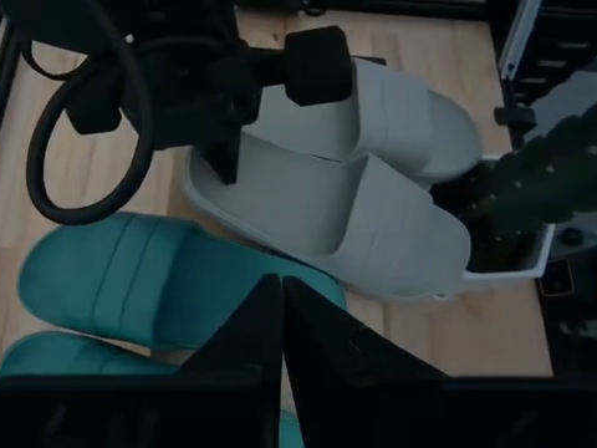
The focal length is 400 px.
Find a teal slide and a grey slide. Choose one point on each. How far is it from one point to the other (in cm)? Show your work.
Teal slide: pixel (133, 279), depth ≈ 28.6 cm
Grey slide: pixel (398, 122), depth ≈ 34.2 cm
Gap in the image plane ≈ 24.5 cm
Depth gap = 34.2 - 28.6 = 5.6 cm
Straight-line distance = √(gap in the image plane² + depth gap²) = √(24.5² + 5.6²) = 25.1 cm
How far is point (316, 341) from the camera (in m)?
0.069
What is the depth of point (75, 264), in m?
0.327
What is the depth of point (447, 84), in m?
0.608
